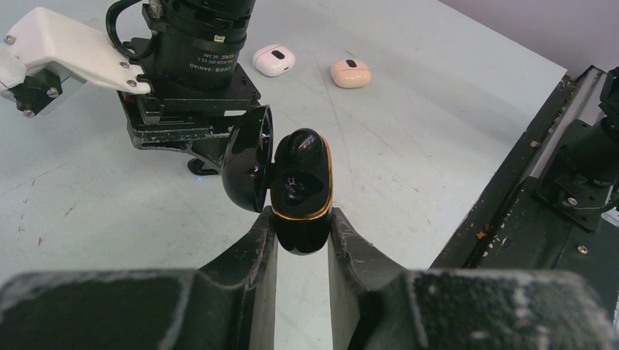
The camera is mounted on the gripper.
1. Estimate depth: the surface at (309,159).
~4.9 in
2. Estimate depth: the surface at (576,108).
~19.5 in
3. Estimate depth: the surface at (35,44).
~6.7 in
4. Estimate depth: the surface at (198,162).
~12.4 in
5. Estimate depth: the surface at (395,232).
~12.3 in
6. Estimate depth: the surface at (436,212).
~13.1 in
